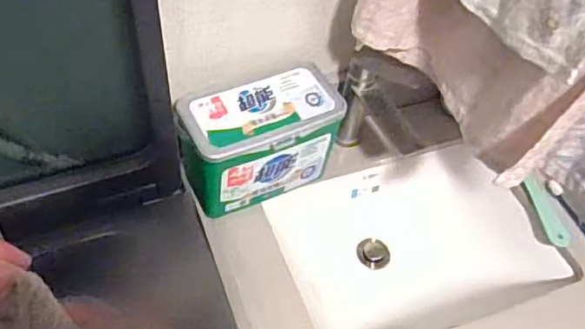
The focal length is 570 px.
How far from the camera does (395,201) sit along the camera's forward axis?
3.312ft

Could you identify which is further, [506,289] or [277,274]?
[506,289]

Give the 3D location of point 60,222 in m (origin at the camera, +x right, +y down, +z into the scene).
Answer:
(-0.262, 0.065, 0.631)

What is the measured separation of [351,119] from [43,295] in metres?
0.682

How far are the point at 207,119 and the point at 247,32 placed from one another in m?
0.138

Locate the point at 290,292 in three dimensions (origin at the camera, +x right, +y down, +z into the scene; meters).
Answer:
(-0.004, 0.172, 0.782)

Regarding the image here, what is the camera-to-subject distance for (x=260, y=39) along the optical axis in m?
0.808

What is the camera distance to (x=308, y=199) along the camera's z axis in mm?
1025

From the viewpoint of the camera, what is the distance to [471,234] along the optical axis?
3.193 feet

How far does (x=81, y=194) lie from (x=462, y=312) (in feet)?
2.154

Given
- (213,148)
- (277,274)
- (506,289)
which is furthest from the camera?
(506,289)

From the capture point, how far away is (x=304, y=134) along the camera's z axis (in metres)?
0.760

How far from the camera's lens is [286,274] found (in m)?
0.796

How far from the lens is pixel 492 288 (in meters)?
0.957

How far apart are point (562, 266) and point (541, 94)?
16.42 inches

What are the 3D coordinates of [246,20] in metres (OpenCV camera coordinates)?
(-0.064, -0.198, 0.767)

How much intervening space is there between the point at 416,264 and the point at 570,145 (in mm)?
390

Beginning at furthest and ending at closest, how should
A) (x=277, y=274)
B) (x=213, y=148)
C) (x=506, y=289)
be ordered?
(x=506, y=289), (x=277, y=274), (x=213, y=148)

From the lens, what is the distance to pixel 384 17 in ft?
2.320

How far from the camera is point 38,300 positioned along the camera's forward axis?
1.004ft

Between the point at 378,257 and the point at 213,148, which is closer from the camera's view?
the point at 213,148

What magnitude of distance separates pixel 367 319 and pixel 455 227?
0.720ft
